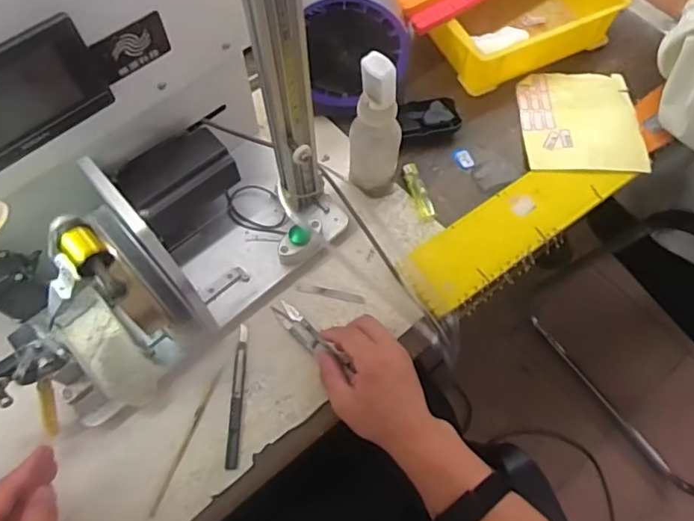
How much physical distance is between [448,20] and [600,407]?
91.8cm

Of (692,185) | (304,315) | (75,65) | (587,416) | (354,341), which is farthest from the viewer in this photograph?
(587,416)

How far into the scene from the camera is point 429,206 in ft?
2.157

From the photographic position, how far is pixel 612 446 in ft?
3.825

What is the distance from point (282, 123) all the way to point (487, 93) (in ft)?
1.169

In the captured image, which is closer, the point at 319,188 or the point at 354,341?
the point at 354,341

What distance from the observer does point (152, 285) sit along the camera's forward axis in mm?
432

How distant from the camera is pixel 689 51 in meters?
0.625

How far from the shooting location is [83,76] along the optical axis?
40.8 cm

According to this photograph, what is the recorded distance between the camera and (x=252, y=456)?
1.765 ft

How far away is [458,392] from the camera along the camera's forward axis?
4.089 feet

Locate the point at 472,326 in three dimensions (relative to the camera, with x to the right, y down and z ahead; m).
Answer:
(0.294, 0.154, 1.259)

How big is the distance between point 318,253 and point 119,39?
0.302 metres

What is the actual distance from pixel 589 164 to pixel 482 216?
0.157 meters

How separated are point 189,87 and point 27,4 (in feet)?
0.541

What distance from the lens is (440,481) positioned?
497mm

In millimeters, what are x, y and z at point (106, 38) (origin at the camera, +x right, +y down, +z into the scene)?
(-177, -163, 400)

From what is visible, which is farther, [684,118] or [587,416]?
[587,416]

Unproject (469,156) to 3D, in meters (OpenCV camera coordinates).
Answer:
(0.157, -0.133, 0.688)

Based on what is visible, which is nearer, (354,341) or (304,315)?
(354,341)

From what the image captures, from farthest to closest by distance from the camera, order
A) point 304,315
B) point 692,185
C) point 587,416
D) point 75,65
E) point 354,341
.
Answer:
point 587,416 → point 692,185 → point 304,315 → point 354,341 → point 75,65

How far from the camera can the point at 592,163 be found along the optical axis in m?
0.667

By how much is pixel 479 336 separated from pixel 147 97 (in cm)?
99.0
